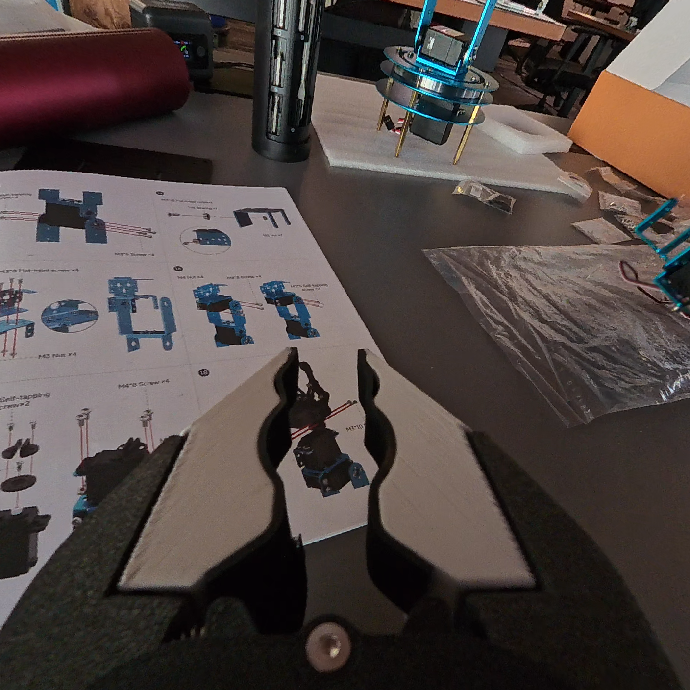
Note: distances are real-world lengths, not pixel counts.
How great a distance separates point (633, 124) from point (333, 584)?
69.7 centimetres

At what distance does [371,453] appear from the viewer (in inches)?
4.30

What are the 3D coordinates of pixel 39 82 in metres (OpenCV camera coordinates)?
(-0.208, -0.175, 0.288)

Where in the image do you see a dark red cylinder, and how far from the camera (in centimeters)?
[36, 84], 28.8 centimeters

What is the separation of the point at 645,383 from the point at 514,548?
0.863 feet

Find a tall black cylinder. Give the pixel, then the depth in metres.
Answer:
(286,38), 0.335 metres

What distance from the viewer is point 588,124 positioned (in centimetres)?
63.2

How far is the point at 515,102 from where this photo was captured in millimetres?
3683

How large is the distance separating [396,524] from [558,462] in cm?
17.2

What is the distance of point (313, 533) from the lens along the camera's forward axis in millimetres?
150

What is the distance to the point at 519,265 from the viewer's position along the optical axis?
344mm

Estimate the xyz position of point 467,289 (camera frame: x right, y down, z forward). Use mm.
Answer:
(90, -38, 302)

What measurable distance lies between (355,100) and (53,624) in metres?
0.619

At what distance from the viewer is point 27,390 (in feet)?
0.540

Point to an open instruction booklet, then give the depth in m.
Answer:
[77,308], 0.204 m

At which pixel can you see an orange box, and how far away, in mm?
(678, 145), 536 mm

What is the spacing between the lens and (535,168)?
517mm

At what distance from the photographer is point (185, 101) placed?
0.411m
